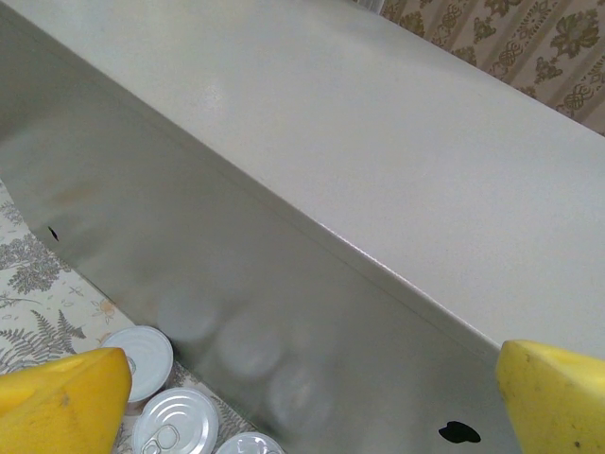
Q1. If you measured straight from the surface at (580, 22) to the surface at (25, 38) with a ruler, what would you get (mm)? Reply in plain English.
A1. Measured point to point, the surface at (580, 22) and the surface at (25, 38) are 738 mm apart.

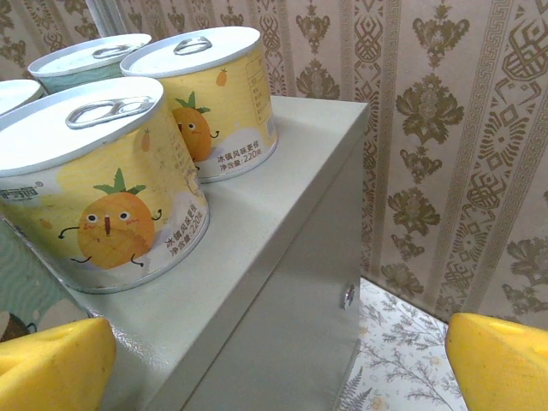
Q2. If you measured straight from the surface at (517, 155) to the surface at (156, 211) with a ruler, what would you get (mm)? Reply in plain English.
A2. Measured point to point, the surface at (517, 155) and the surface at (156, 211) are 319 mm apart.

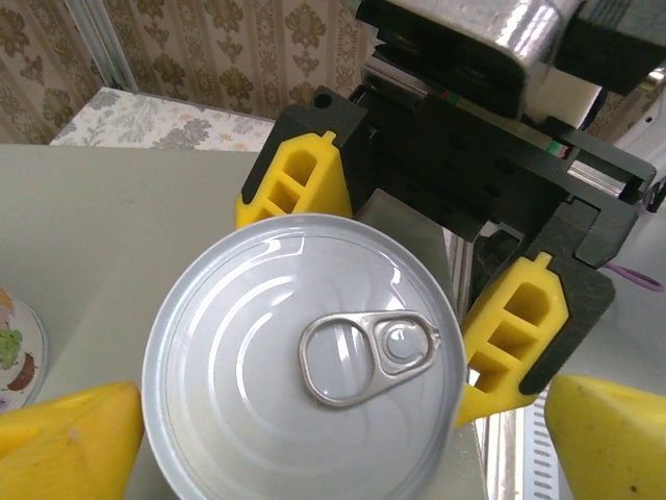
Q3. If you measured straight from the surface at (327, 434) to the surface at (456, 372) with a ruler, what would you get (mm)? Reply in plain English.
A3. Measured point to point, the surface at (327, 434) and the surface at (456, 372) are 33 mm apart.

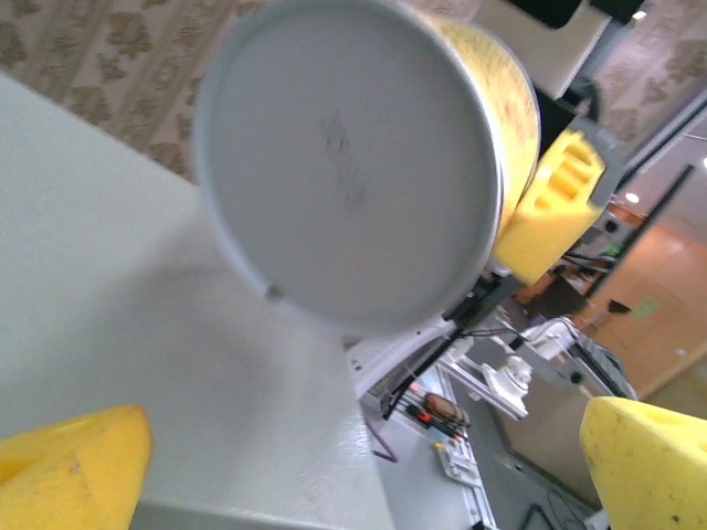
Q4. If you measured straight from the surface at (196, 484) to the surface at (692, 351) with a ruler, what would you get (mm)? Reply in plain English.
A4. Measured point to point, the surface at (196, 484) and the surface at (692, 351) are 5030 mm apart.

